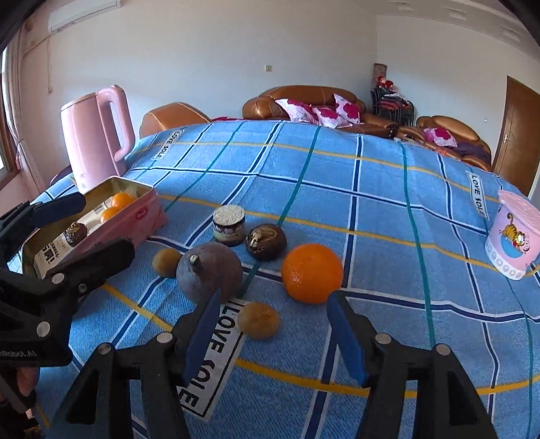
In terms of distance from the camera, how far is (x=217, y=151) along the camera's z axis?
379 millimetres

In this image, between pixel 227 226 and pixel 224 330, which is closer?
pixel 224 330

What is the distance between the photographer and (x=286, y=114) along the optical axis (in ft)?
7.13

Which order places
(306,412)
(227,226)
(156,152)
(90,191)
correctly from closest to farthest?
(306,412) < (227,226) < (90,191) < (156,152)

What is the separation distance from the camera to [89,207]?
0.26m

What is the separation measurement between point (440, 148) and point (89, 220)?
3205 millimetres

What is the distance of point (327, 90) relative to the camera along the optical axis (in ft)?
8.69

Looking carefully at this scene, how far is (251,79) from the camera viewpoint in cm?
226.8

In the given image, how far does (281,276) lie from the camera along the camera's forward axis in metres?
0.18

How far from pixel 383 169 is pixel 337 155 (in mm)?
76

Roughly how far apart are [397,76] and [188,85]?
3617 mm

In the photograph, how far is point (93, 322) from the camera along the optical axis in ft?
0.43

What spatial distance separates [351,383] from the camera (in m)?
0.10

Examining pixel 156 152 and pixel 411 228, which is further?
pixel 156 152

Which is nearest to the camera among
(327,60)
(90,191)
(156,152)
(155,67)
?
(90,191)

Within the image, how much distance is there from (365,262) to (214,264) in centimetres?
13.3

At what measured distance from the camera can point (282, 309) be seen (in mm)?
153

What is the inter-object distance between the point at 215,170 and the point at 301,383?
0.32 meters

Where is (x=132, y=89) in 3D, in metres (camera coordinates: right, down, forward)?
(-1.358, -1.338, 1.586)

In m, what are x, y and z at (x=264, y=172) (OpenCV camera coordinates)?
(-0.008, -0.069, 0.320)

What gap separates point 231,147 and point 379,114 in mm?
3824

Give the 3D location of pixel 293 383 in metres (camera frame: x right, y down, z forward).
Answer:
(0.015, 0.100, 0.107)

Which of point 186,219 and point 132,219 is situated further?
point 186,219
